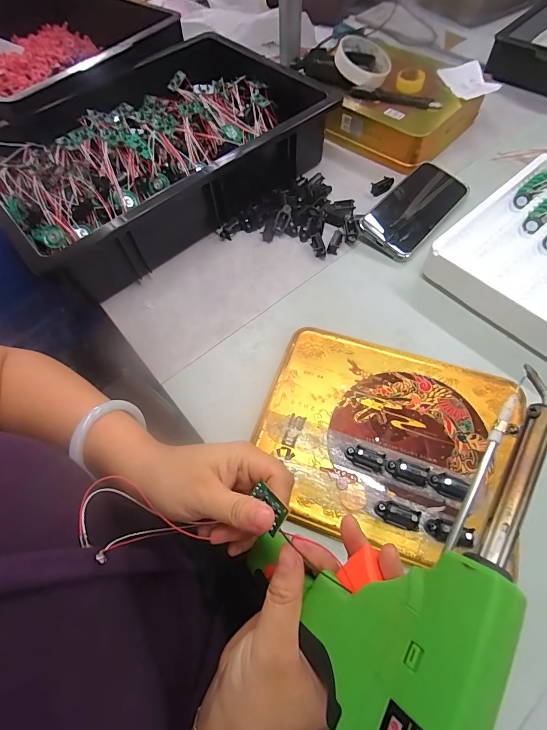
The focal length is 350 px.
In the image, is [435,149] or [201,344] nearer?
[201,344]

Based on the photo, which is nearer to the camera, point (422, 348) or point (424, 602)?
point (424, 602)

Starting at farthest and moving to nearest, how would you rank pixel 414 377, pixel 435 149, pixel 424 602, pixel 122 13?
1. pixel 122 13
2. pixel 435 149
3. pixel 414 377
4. pixel 424 602

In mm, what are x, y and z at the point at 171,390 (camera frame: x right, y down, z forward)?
(-111, 28, 384)

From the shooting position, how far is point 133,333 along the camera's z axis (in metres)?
0.419

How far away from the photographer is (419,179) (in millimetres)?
487

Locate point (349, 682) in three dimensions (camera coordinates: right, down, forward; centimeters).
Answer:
(3.2, 13.3, 14.7)

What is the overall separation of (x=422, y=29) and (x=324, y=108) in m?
0.506

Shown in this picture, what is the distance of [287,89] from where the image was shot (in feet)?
1.711

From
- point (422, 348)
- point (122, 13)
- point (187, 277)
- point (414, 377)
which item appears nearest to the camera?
point (414, 377)

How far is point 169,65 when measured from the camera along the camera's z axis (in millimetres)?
552

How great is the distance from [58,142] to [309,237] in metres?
0.368

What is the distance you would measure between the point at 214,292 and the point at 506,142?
50.9 centimetres

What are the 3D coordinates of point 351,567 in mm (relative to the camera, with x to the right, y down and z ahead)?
(42, 108, 187)

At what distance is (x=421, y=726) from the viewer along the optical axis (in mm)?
121

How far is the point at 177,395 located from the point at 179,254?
209 mm

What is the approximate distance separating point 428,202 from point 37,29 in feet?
3.052

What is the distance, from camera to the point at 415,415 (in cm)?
33.9

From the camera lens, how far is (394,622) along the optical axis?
149mm

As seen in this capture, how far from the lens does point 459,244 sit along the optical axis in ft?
1.333

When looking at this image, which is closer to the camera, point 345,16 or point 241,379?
point 241,379

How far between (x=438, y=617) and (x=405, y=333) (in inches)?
12.13

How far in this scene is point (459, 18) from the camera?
711 mm
